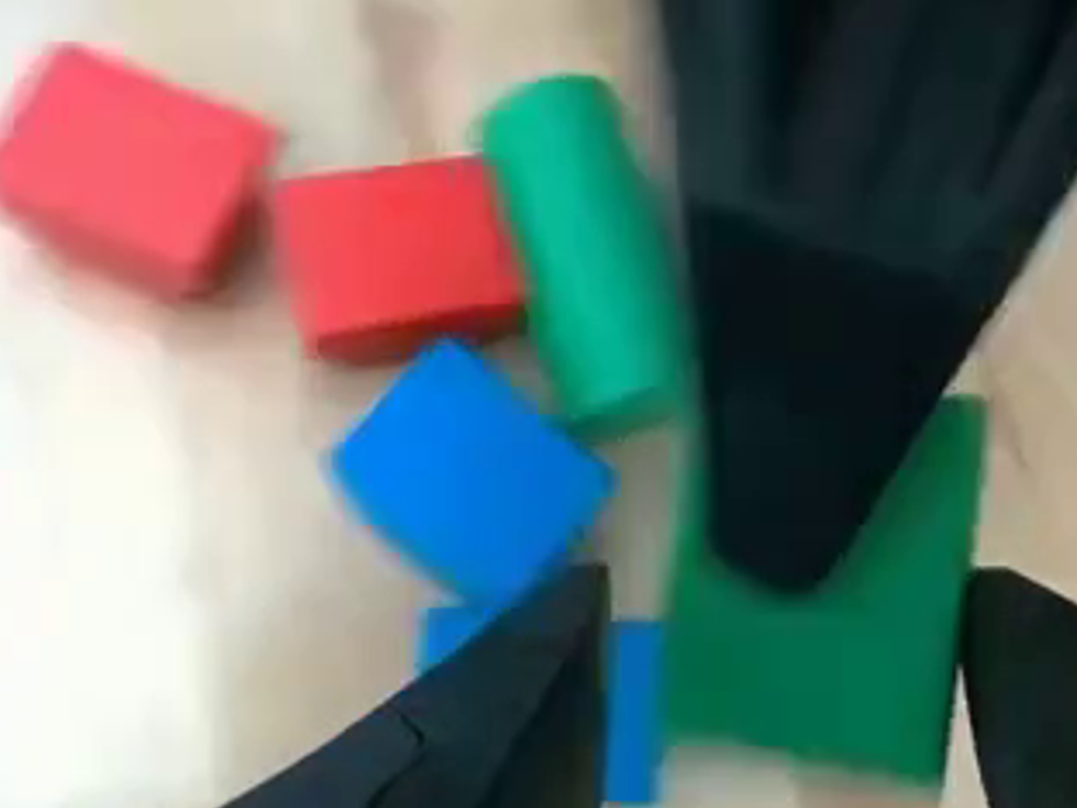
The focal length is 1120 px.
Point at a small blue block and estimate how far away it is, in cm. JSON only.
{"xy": [474, 481], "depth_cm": 18.1}
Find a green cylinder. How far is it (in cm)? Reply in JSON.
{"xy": [581, 208], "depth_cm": 19.5}
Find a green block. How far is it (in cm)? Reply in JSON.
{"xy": [809, 675], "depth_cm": 11.1}
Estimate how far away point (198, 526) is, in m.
0.184
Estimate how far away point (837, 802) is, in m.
0.204
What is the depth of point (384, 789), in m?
0.065
